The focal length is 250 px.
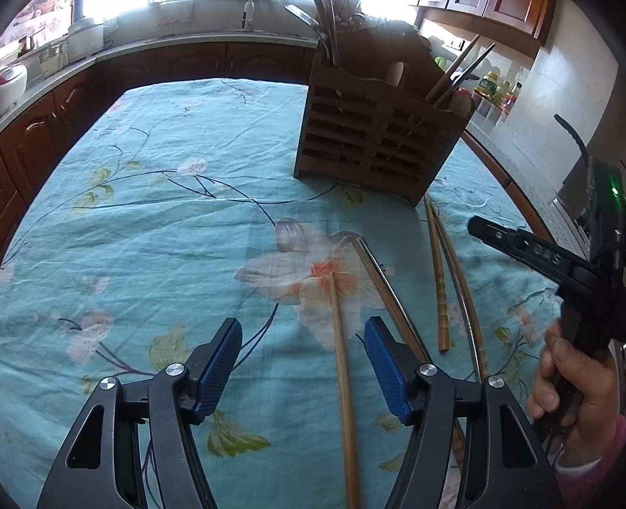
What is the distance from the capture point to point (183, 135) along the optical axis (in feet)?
0.808

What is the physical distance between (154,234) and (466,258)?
0.292 meters

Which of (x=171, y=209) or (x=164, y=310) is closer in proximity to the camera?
(x=164, y=310)

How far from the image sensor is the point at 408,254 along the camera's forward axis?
211 mm

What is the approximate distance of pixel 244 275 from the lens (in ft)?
0.531

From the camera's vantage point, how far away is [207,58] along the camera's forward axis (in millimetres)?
782

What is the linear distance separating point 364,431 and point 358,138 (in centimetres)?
22.3

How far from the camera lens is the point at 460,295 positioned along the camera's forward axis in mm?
197

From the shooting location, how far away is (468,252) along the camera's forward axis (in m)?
0.235

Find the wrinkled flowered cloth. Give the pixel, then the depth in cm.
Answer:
(152, 235), 16.1 cm

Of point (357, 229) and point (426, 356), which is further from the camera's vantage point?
point (357, 229)

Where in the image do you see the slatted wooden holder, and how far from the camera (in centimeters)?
[378,130], 19.3 centimeters

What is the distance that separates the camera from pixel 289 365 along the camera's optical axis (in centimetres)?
13.4

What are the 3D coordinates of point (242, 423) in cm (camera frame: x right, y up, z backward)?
(-3.7, -9.1, -10.8)

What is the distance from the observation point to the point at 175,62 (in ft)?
2.448

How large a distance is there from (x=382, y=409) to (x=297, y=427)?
5.4 centimetres

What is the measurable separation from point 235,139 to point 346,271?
0.200 m

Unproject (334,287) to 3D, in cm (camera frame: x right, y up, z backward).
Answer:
(1.5, -2.3, -17.2)
